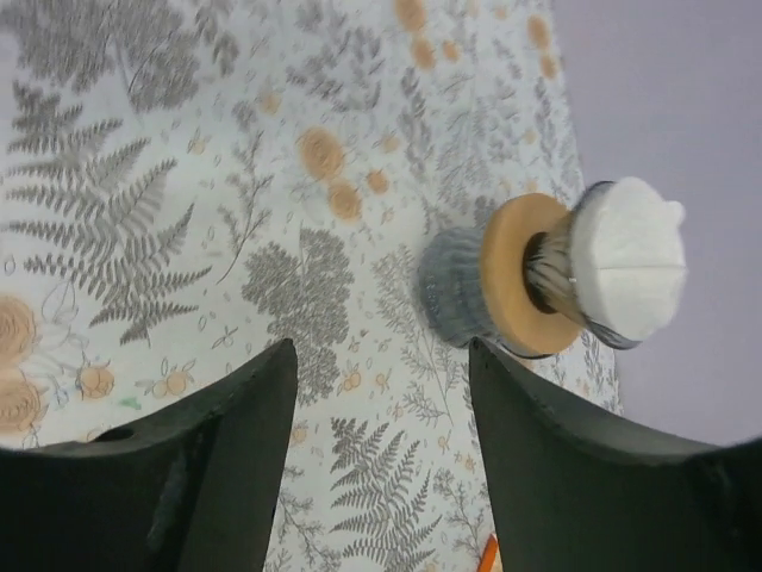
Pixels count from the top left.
Question: By how much should the gripper move forward to bring its tips level with the white filter in millimetres?
Answer: 117 mm.

Question: In order to align with the round wooden collar, should the arm translate left or right?
Answer: Right.

Question: Depth to the round wooden collar, please. Answer in millimetres.
Answer: 332 mm.

